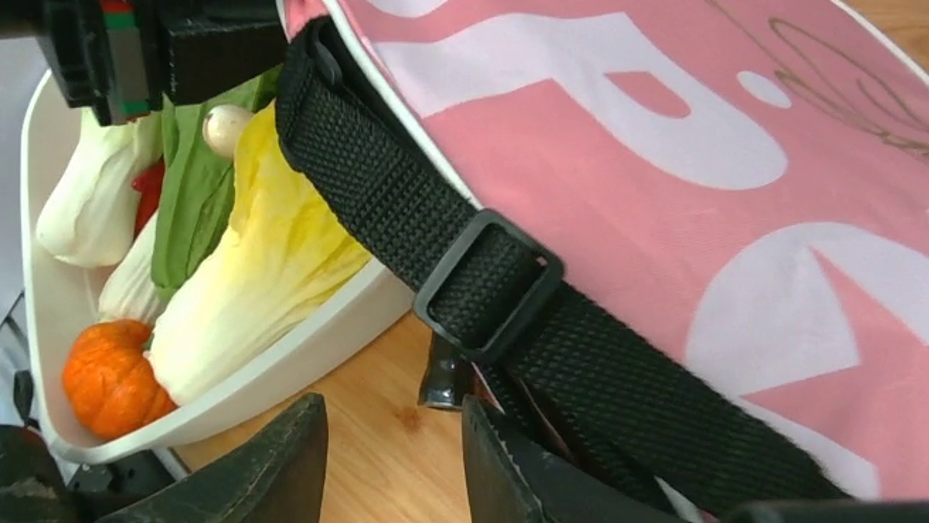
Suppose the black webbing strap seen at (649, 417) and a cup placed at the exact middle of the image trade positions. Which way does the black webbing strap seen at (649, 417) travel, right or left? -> Left.
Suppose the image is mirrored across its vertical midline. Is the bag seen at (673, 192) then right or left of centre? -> Left.
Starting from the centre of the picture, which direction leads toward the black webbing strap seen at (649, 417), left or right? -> Right.
